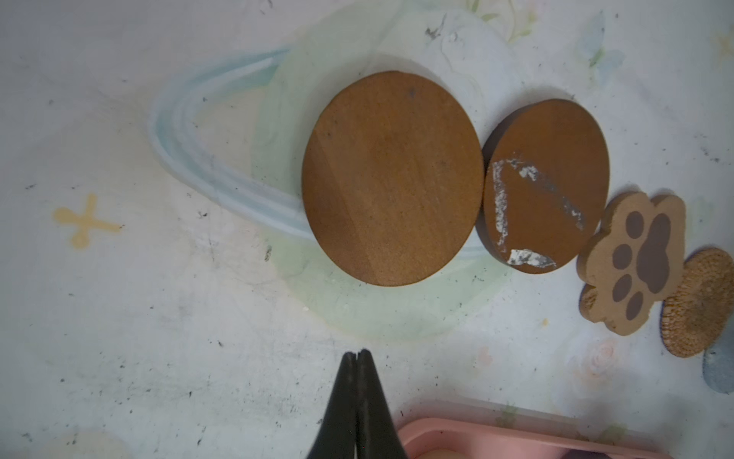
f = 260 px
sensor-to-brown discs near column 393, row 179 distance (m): 0.142
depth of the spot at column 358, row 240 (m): 0.142
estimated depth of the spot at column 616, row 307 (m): 0.217
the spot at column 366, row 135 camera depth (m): 0.134
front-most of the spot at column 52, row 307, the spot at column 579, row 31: spot at column 52, row 307
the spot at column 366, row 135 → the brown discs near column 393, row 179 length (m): 0.026
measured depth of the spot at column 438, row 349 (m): 0.180
